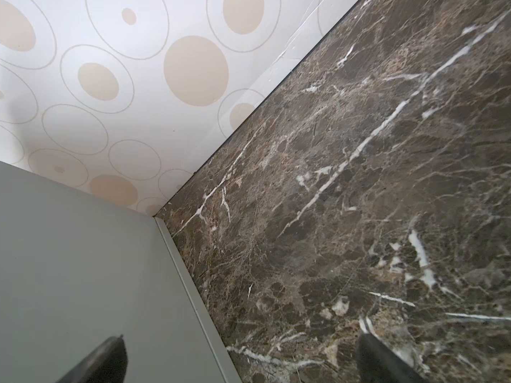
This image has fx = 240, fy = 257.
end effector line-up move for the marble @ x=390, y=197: right by 129 millimeters, up by 6 millimeters
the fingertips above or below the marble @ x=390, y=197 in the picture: below
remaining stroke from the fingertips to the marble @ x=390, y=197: 124 millimeters
